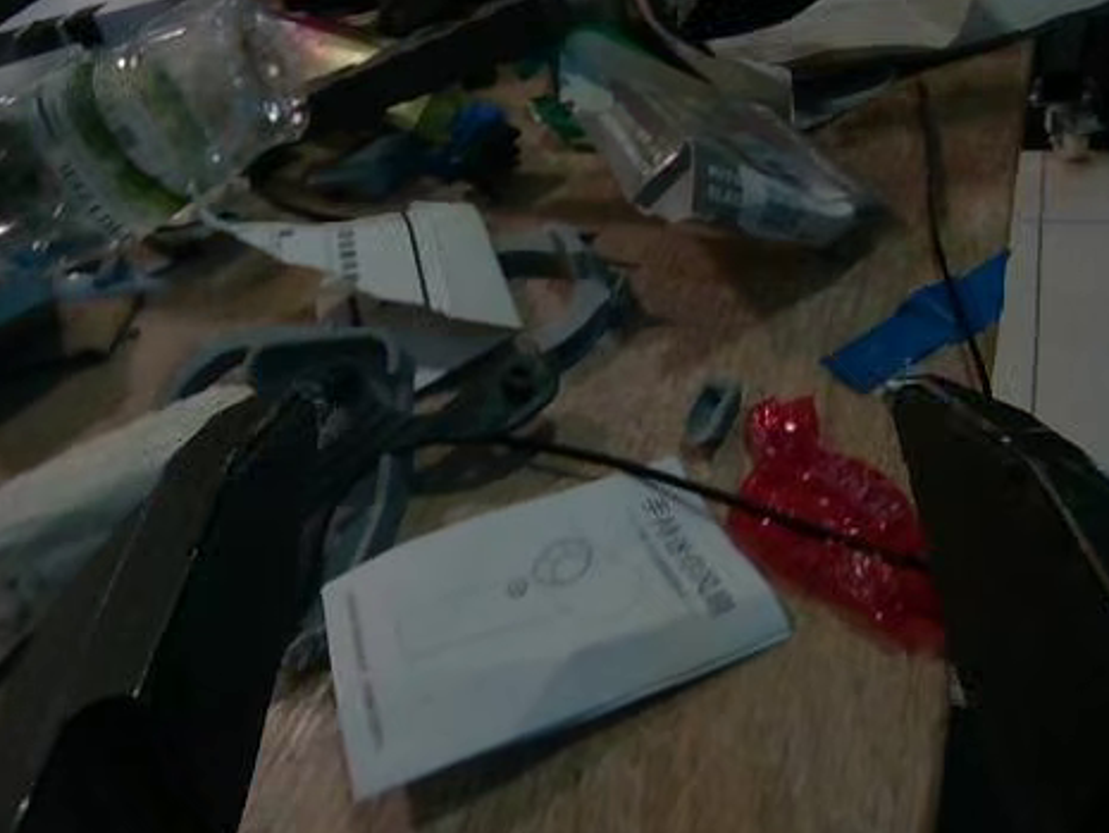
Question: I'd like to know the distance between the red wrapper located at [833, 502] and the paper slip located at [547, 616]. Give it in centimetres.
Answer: Roughly 6.6 cm.

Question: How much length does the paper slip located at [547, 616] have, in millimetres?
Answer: Roughly 88 mm.

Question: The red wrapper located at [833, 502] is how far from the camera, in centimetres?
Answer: Roughly 20.8 cm.

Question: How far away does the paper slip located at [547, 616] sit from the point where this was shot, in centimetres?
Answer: Roughly 19.7 cm.

